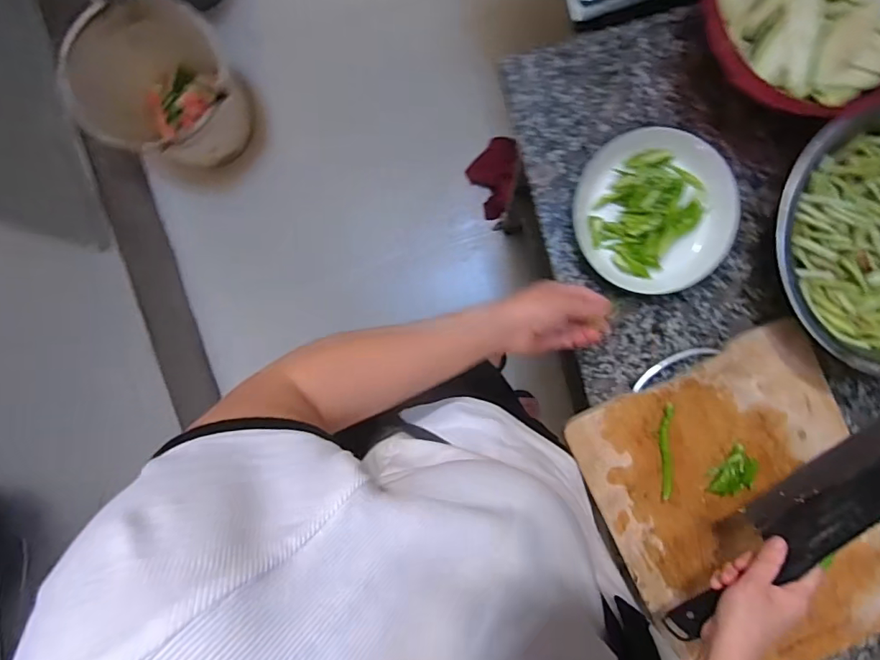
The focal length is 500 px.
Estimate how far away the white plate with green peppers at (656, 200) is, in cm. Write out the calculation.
Edge pixels: (656, 126), (656, 295)
Physical span ≈ 18.5 cm
Apparent span = 295 - 126 = 169 px
Depth = focal length * physical span / apparent span = 500 * 18.5 / 169 = 54.7 cm
